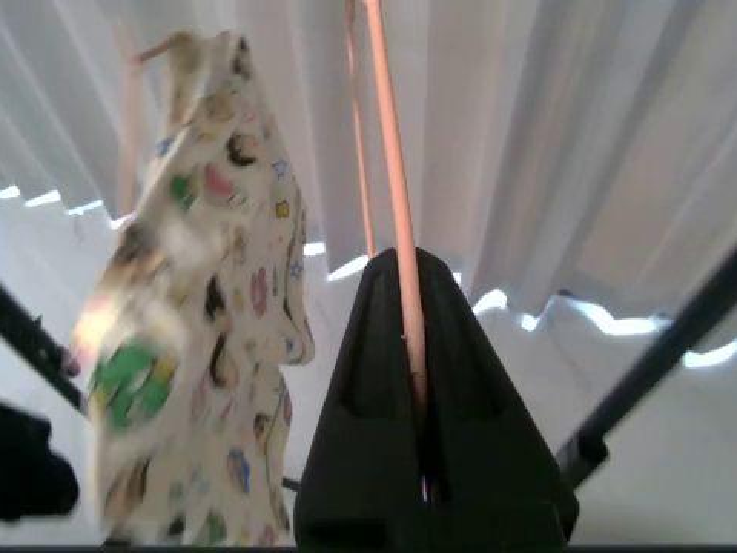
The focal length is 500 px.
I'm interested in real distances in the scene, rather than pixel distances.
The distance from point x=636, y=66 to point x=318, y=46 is 564 mm.
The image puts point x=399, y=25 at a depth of 896 mm.
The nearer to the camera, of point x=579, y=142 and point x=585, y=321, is point x=579, y=142.
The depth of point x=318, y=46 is 967 mm.
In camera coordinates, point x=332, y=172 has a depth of 1231 mm.
